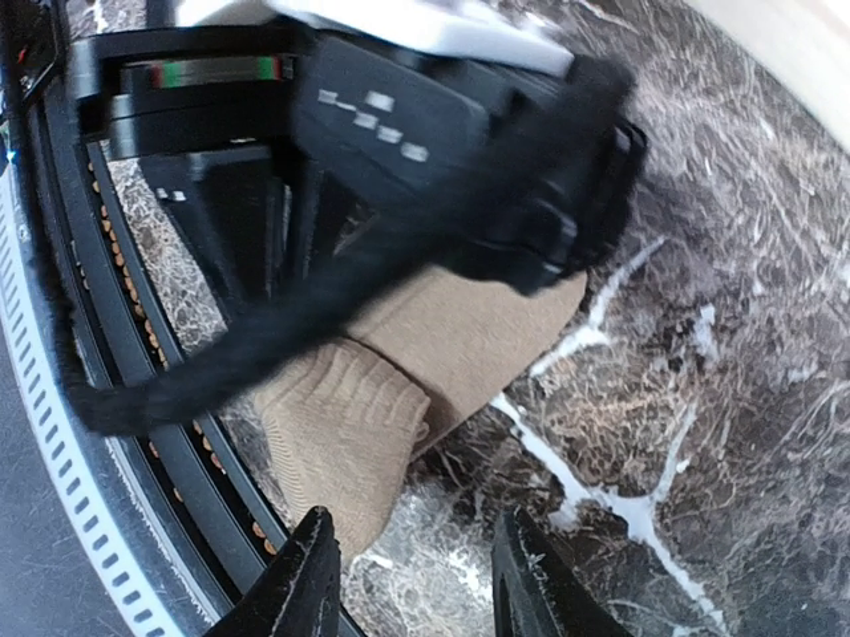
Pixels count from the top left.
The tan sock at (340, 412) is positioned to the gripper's left.
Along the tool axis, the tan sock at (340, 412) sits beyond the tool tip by 49 millimetres.
